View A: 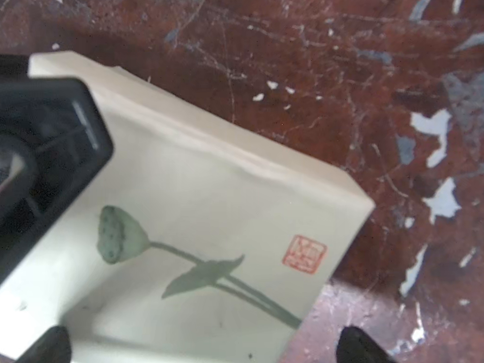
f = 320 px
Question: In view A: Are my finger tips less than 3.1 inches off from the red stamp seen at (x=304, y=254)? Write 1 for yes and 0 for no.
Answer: 1

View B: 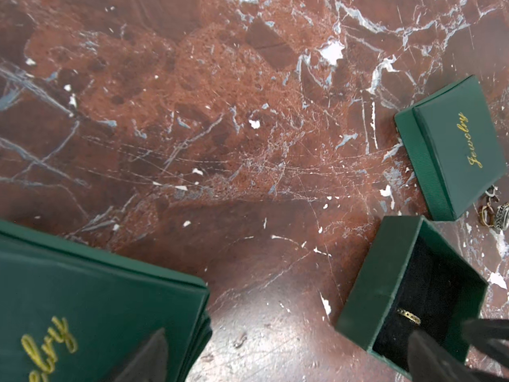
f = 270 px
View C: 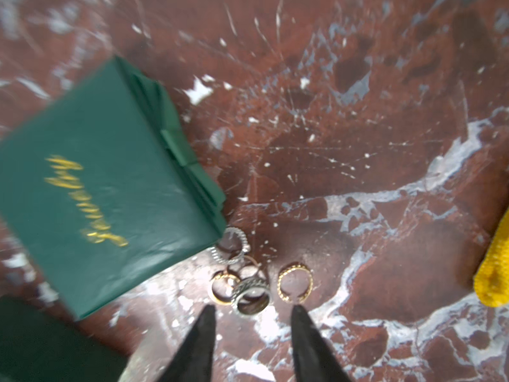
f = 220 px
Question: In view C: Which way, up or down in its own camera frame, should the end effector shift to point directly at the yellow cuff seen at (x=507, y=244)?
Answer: up

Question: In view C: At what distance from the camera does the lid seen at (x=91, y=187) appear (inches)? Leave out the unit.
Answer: 3.7

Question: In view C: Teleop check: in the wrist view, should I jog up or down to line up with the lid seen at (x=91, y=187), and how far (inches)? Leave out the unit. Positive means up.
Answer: 1.8

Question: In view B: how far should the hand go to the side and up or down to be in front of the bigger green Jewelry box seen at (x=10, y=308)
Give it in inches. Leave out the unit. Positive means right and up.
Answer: (-3.3, 0.9)

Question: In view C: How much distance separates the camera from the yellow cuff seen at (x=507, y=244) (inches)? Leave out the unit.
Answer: 4.4

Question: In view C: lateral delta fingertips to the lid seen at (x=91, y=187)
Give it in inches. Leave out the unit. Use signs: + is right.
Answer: -2.8

